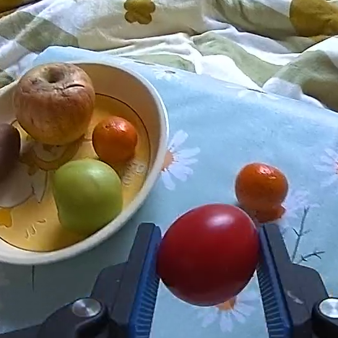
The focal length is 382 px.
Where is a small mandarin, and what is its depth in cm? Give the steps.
Position in the image: (115, 140)
Edge pixels: (94, 127), (135, 153)
Apparent size = √((135 − 94)² + (153 − 127)²) = 49 px
Actual size ≈ 3.9 cm
Depth = focal length × actual size / apparent size = 382 × 3.9 / 49 = 30.4 cm
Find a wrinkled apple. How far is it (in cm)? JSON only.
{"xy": [54, 104], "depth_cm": 27.6}
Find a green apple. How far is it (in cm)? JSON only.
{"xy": [87, 195], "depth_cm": 23.8}
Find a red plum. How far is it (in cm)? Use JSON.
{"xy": [208, 254], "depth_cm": 10.4}
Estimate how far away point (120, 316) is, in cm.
7.8
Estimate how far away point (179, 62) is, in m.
0.596
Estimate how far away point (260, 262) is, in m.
0.110
